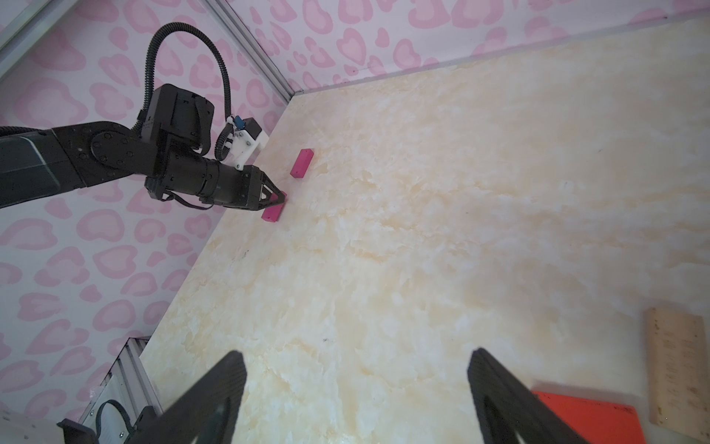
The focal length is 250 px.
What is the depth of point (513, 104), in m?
0.34
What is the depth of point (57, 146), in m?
0.23
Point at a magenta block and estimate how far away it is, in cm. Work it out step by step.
Position in the image: (304, 158)
Edge pixels: (295, 177), (309, 149)
Span in the image = √((309 - 295)² + (177 - 149)²) = 31 px
Physical span ≈ 6.5 cm
Depth = focal length · physical span / span in the image = 250 · 6.5 / 31 = 52.4 cm
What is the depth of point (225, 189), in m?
0.37
